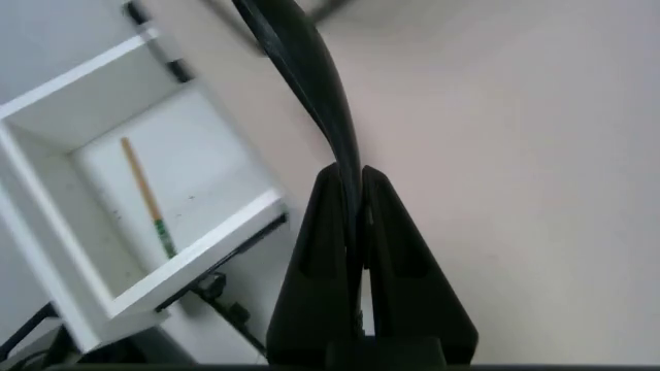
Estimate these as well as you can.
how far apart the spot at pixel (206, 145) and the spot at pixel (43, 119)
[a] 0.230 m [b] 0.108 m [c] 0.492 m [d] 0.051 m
a
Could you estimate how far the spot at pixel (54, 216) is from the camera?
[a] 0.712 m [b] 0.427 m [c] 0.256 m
b
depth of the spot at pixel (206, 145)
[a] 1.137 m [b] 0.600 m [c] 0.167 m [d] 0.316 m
b
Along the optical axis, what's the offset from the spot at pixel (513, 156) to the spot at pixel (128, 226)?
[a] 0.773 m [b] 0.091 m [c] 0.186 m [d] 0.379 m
d
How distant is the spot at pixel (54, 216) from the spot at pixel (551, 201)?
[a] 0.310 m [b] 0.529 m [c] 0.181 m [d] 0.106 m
b
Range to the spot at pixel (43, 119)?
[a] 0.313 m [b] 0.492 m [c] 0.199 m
b
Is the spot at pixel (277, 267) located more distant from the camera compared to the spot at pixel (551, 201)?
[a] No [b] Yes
b
